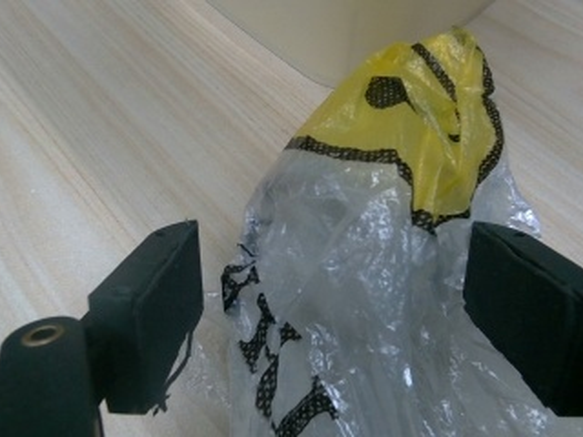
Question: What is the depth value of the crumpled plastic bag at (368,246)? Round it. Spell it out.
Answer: eight centimetres

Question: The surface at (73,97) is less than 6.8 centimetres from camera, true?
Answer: no

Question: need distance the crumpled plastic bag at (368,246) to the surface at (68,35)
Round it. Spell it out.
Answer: seventeen centimetres

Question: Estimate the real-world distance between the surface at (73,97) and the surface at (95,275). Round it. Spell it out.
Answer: eight centimetres

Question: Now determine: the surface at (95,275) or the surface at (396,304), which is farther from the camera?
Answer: the surface at (95,275)

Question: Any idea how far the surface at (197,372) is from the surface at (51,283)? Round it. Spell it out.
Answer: six centimetres

